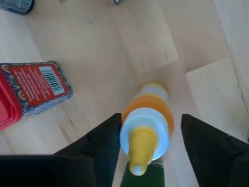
the red tin located at (x=14, y=93) distance along gripper axis: 1.5 cm
the red tin located at (x=14, y=93) side relative to gripper (left/right): left
Euclidean distance to the yellow dropper bottle located at (x=145, y=129) from fingertips: 2.6 cm
